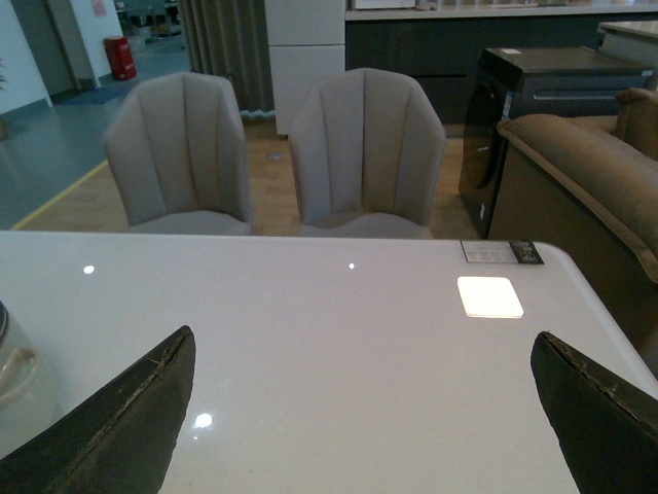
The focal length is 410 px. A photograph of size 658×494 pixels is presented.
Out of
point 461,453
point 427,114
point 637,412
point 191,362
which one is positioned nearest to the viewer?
point 637,412

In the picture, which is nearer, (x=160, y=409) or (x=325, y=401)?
(x=160, y=409)

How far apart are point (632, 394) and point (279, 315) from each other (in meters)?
0.582

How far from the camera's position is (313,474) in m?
0.426

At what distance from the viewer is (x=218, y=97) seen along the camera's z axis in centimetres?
113.7

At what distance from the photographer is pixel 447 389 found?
1.693ft

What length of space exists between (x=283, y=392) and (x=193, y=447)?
0.119 meters

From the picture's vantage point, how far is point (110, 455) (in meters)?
0.067

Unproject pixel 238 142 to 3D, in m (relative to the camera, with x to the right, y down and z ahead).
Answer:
(-0.262, -0.314, 1.173)

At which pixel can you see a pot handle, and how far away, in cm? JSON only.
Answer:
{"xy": [15, 372], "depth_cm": 38.6}

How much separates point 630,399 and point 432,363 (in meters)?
0.501

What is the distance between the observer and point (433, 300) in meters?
0.665

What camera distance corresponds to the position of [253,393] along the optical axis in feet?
1.681

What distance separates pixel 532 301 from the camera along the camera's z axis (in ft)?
2.166

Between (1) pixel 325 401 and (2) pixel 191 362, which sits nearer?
(2) pixel 191 362

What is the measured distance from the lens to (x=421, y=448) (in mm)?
451

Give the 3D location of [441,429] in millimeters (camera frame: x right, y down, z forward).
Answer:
(130, 205, 470)
